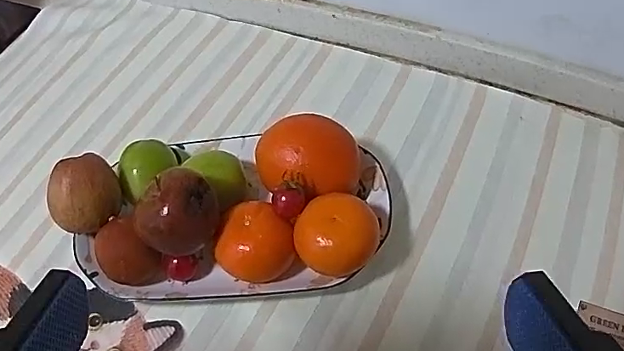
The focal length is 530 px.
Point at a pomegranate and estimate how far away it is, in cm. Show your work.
Position in the image: (178, 210)
Opposite edges: (150, 186), (208, 244)
Size in the image = sqrt((208 - 150)^2 + (244 - 186)^2) = 82 px
True size ≈ 6.2 cm
Depth = focal length * true size / size in the image = 530 * 6.2 / 82 = 40.1 cm
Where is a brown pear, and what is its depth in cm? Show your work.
Position in the image: (82, 193)
Opposite edges: (73, 156), (94, 235)
Size in the image = sqrt((94 - 73)^2 + (235 - 156)^2) = 82 px
True size ≈ 6.7 cm
Depth = focal length * true size / size in the image = 530 * 6.7 / 82 = 43.3 cm
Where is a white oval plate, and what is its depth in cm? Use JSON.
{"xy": [380, 180], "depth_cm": 44.1}
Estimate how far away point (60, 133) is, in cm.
56.8
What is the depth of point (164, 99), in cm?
58.0
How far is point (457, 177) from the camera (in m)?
0.47
